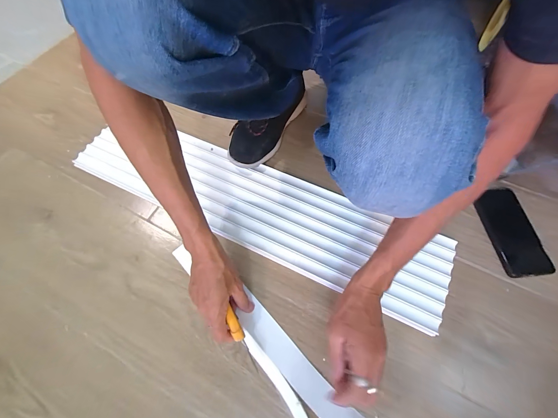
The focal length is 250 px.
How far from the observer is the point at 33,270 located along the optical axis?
1.477 feet

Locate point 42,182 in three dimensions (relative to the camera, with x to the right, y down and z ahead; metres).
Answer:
(-0.508, -0.057, 0.542)

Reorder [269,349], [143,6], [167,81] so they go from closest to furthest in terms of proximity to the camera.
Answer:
[143,6] → [167,81] → [269,349]

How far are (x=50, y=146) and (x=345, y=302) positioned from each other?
0.716 meters

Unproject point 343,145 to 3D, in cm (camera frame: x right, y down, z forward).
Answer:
(4.4, -4.3, 17.1)

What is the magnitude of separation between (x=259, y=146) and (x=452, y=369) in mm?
509

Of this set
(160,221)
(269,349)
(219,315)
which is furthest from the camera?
(160,221)

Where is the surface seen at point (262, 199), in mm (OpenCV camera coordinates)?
(-33, -19, 512)

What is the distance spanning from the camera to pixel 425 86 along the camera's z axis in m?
0.150

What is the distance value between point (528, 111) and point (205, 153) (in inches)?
19.62

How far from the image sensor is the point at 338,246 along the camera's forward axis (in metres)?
0.463

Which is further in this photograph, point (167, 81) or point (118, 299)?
point (118, 299)

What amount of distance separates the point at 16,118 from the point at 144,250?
1.652 ft

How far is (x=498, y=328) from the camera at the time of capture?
0.420 metres

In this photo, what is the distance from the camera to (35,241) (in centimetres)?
48.1

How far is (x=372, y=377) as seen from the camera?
0.944 feet

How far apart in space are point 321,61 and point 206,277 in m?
0.391

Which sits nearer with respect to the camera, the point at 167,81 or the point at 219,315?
the point at 167,81

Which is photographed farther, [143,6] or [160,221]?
[160,221]

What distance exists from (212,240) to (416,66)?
30.2cm

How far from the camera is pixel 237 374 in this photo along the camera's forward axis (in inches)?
15.16

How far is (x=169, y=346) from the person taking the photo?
41.1 centimetres

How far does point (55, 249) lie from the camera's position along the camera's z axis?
0.476m
